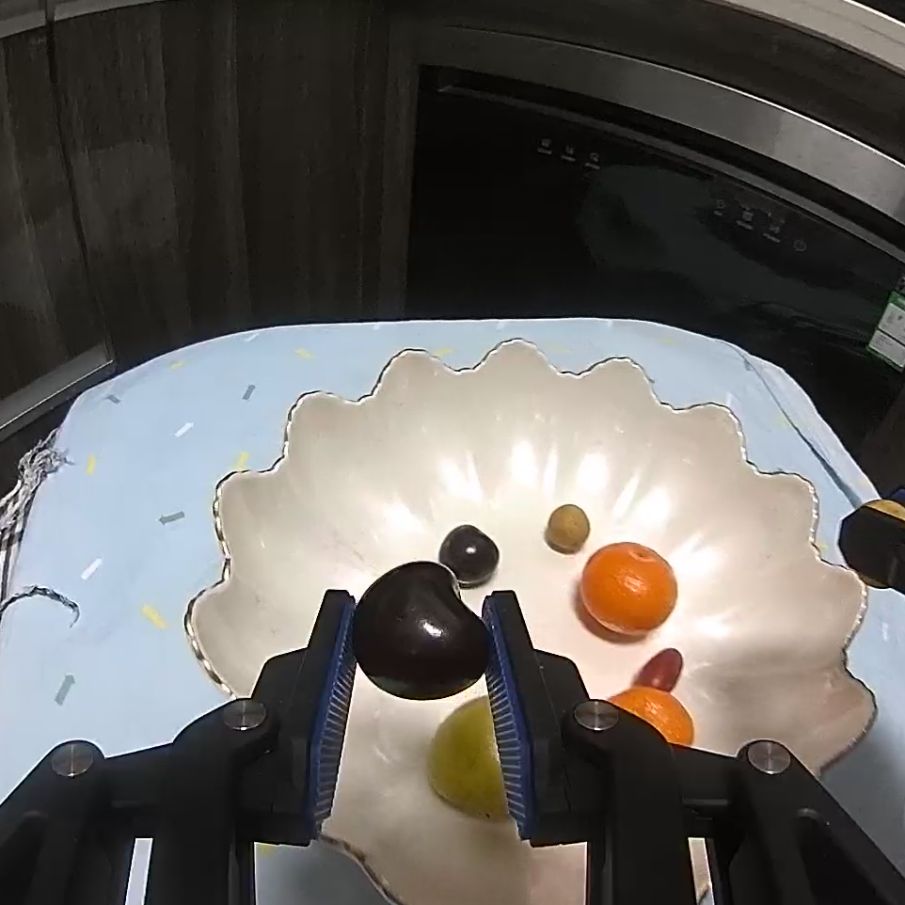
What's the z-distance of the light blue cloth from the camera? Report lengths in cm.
28.0 centimetres.
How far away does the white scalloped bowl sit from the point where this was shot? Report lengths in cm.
31.0 centimetres.
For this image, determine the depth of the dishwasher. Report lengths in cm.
48.0 centimetres.
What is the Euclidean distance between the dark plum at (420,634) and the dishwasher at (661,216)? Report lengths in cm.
51.6 centimetres.
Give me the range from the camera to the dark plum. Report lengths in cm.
10.6 centimetres.
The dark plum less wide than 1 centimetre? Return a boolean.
False
